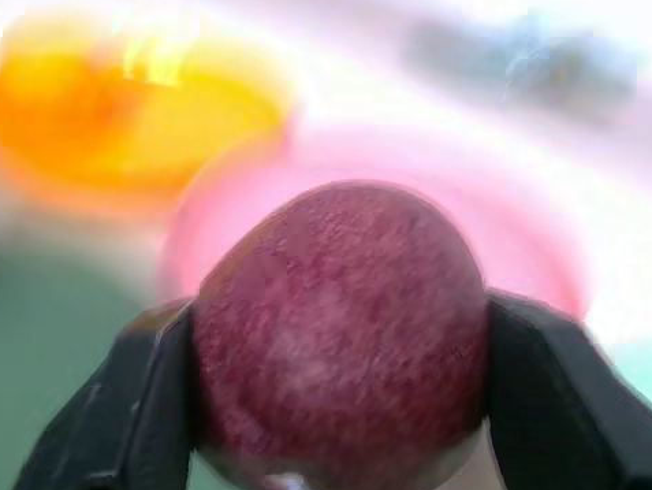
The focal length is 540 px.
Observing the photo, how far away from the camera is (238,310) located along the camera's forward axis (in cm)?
7.9

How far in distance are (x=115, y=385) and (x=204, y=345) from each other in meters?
0.018

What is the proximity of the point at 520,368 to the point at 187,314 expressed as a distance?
0.050 meters

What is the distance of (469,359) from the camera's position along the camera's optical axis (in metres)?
0.082

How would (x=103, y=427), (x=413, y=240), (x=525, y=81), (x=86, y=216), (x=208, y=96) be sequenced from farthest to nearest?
(x=525, y=81) > (x=208, y=96) > (x=86, y=216) > (x=413, y=240) > (x=103, y=427)

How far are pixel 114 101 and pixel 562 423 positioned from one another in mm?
366

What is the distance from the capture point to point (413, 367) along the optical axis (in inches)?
2.97

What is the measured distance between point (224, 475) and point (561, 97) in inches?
18.54

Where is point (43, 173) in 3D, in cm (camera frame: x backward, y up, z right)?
(-30.4, 4.2, -16.5)

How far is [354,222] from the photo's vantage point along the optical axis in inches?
3.38

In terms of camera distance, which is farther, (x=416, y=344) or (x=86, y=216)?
(x=86, y=216)

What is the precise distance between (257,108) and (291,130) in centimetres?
2.8

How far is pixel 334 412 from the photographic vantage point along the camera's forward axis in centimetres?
7.1

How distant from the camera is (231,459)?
7.6cm

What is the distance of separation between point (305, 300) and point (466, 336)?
2.5 cm

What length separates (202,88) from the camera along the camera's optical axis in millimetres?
392

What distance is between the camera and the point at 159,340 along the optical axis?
0.233ft

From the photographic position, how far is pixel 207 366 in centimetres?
7.9

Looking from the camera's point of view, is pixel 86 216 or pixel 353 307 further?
pixel 86 216

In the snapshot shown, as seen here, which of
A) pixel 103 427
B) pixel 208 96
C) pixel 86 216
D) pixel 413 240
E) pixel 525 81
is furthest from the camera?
pixel 525 81

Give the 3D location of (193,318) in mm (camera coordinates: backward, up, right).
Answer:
(-85, -12, -21)

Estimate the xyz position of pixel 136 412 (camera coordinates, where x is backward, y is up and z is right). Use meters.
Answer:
(-0.061, -0.020, -0.022)

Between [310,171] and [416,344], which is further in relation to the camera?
[310,171]
